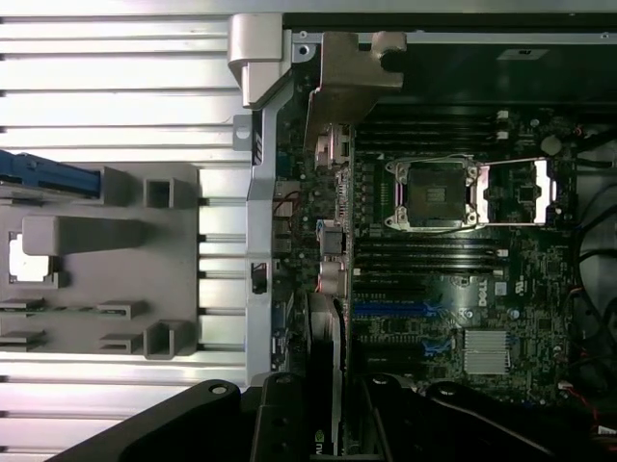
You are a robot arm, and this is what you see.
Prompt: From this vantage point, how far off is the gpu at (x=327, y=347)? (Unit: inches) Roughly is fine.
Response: about 5 in

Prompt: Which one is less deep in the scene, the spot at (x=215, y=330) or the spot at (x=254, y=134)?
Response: the spot at (x=254, y=134)

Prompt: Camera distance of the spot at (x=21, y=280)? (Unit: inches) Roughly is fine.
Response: about 16 in

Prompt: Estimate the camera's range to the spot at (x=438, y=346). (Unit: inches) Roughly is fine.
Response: about 15 in

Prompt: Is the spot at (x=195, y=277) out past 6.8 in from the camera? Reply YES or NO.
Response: YES

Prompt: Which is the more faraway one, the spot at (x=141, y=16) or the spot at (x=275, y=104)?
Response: the spot at (x=141, y=16)

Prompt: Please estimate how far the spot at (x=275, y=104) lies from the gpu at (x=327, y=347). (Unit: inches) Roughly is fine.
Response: about 7 in

